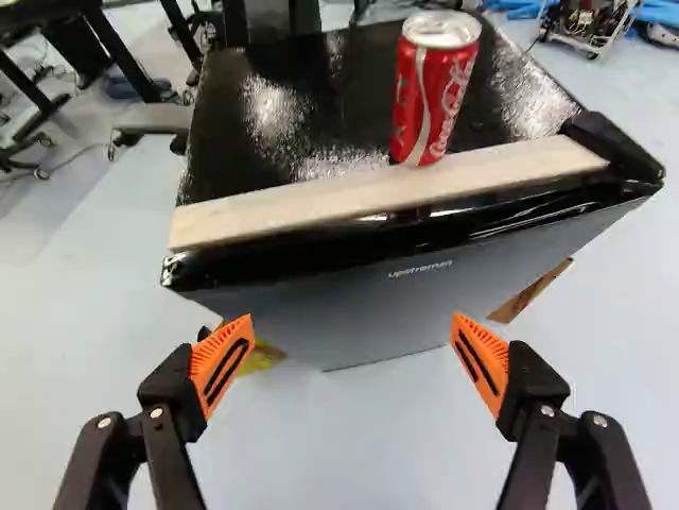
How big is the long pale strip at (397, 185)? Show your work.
Real span ≈ 42.9 cm
Edges: (171, 230), (586, 149)
Apparent span = √((586 − 171)² + (230 − 149)²) = 423 px
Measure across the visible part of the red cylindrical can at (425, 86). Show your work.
Real span ≈ 5.4 cm
Edges: (395, 82), (464, 92)
Apparent span = √((464 − 395)² + (92 − 82)²) = 70 px
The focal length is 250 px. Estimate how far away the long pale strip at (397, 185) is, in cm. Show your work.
Distance from the camera = focal length × real span ÷ apparent span = 250 × 42.9 ÷ 423 = 25.4 cm
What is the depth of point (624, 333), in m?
0.92
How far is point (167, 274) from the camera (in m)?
0.23
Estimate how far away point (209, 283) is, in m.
0.24
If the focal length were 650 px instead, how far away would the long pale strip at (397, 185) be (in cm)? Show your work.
Distance from the camera = focal length × real span ÷ apparent span = 650 × 42.9 ÷ 423 = 65.9 cm
